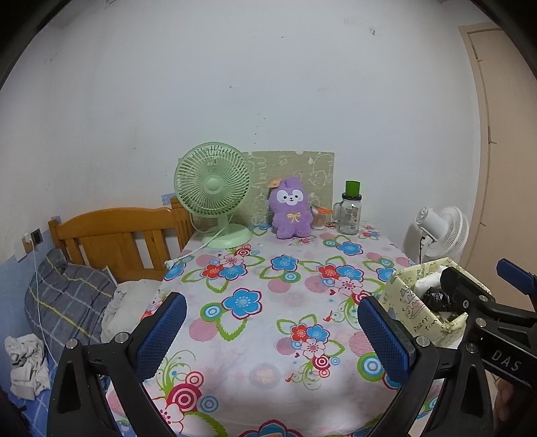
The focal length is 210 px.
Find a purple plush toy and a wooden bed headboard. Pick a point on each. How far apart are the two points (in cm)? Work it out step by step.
Purple plush toy: at (288, 201), depth ≈ 68.7 cm
Wooden bed headboard: at (105, 232), depth ≈ 72.3 cm
Offset in the image plane ≈ 82.3 cm
Depth offset = 72.3 - 68.7 = 3.6 cm
Straight-line distance = √(offset in the image plane² + depth offset²) = √(82.3² + 3.6²) = 82.4 cm
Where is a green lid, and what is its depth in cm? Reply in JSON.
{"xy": [351, 185], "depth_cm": 64.8}
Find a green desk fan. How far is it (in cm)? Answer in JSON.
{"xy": [211, 179], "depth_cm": 50.7}
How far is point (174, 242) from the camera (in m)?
0.804
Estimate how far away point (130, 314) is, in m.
0.444
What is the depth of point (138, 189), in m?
0.710
